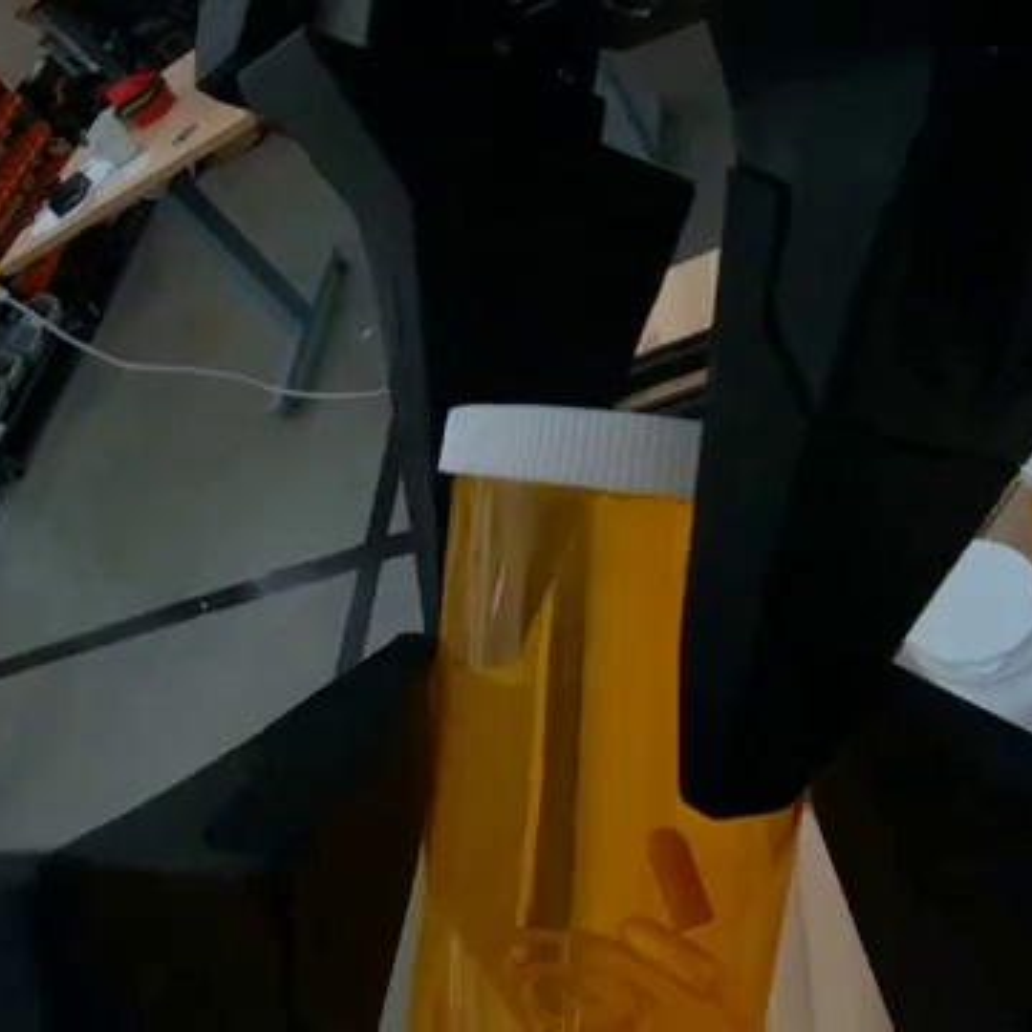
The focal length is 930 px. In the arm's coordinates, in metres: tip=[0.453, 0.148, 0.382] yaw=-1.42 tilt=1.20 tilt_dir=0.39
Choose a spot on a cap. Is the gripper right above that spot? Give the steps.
Cap: at (554, 445)
Going straight down, the gripper lands at: (631, 686)
Error right in the image ≈ 0.012 m (as if seen from straight overhead; perspective puts the point's pixel left of the landing spot)
Error up in the image ≈ 0.000 m
Image right, in the arm's axes = (cos(yaw), sin(yaw)) = (cos(-1.42), sin(-1.42)) = (0.150, -0.989)
Image up, in the arm's axes = (-sin(yaw), cos(yaw)) = (0.989, 0.150)
Move = error right × image right + error up × image up = 0.012 × (0.150, -0.989) + 0.000 × (0.989, 0.150) = (0.002, -0.012) m
Target = tip + move = (0.453, 0.148) + (0.002, -0.012) = (0.455, 0.136) m
Distance to move = √(0.002² + (-0.012)²) = 0.012 m
Lined up (within 0.02 m)? 0.012 < 0.02, so yes
